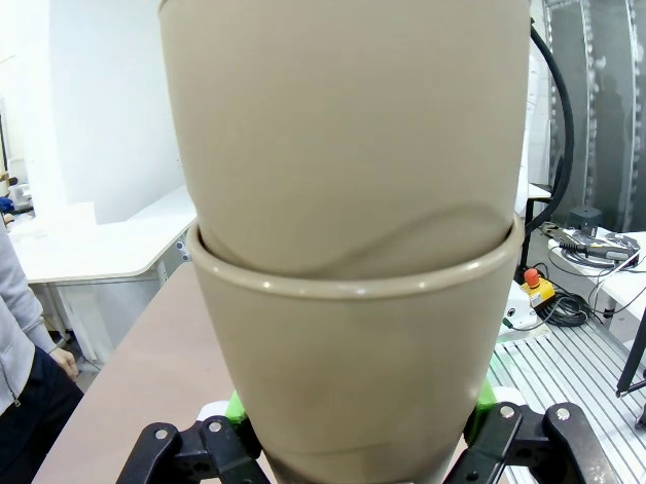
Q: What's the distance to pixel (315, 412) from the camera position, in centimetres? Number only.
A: 7.8
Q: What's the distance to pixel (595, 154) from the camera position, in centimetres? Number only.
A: 284.1
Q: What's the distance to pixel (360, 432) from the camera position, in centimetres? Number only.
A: 7.9
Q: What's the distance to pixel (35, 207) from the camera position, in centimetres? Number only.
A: 155.1
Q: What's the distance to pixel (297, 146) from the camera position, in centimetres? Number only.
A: 5.7
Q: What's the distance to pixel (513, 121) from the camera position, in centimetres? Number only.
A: 6.1
